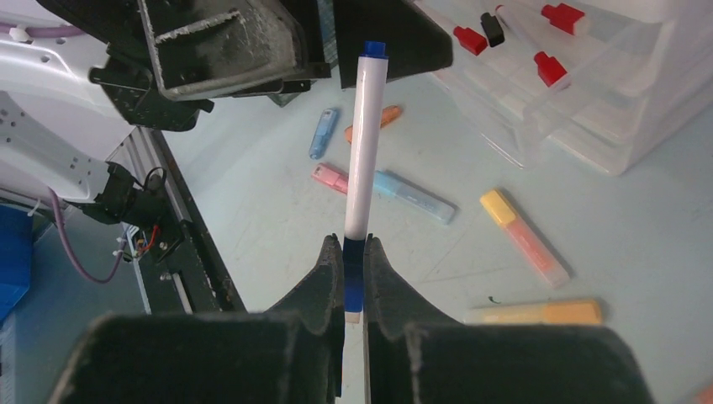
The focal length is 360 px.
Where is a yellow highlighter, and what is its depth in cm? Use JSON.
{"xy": [570, 311], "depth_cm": 31.8}
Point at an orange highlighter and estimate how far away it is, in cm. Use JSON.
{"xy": [493, 201], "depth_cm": 38.7}
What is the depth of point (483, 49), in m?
0.31
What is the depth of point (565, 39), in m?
0.28
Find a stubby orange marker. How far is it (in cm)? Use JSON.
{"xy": [392, 111], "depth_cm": 50.5}
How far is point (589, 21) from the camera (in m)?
0.27
